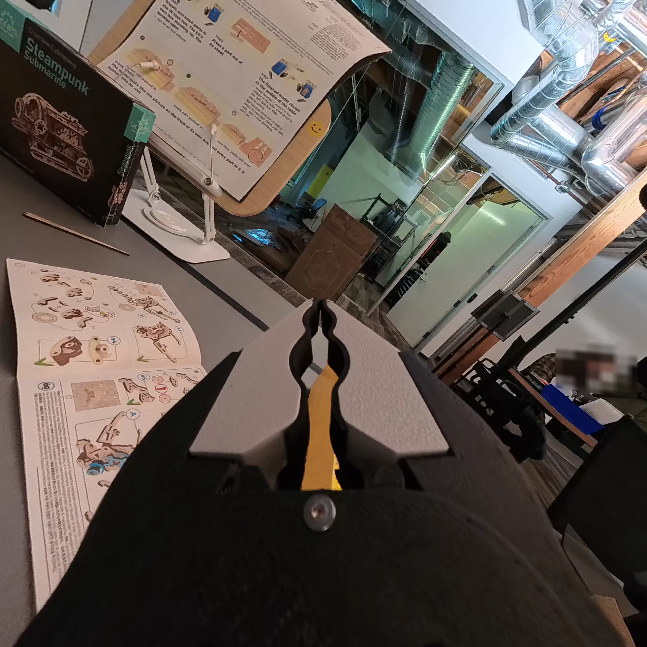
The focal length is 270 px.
From where this photo was taken, how far away is the booklet @ <98, 350> (m)?

0.241

Assess if pixel <190, 140> is at a larger distance from the camera than pixel <122, 299>. Reply YES or NO.

YES

camera to pixel <539, 625> distance pls
Measure in m.

0.038

